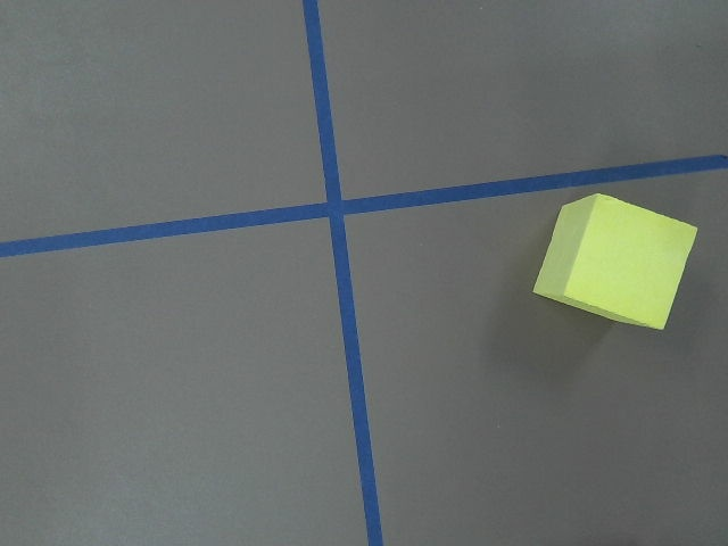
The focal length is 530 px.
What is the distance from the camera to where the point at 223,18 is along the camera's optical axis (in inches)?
14.26

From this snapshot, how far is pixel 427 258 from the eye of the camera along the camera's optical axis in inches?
14.27

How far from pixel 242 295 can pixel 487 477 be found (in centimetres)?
21.1

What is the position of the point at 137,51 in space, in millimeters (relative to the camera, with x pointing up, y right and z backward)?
(154, -157, -364)

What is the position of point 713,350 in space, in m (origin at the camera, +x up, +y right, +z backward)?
(-0.052, 0.240, -0.360)

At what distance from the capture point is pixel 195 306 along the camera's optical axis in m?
0.366

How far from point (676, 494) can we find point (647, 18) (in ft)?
1.071

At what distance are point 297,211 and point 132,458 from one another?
0.682ft

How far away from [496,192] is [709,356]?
0.604 ft

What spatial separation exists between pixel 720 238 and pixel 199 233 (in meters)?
0.357

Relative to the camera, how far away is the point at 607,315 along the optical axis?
33.8 centimetres

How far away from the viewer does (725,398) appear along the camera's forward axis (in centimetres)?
36.1

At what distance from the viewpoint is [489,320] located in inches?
14.28

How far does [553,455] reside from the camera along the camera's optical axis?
364 millimetres

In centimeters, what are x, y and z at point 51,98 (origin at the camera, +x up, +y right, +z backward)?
(12.3, -21.7, -36.5)

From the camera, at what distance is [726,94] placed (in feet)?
1.172

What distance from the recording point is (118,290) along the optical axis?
14.43 inches

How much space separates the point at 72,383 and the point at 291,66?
0.879 feet
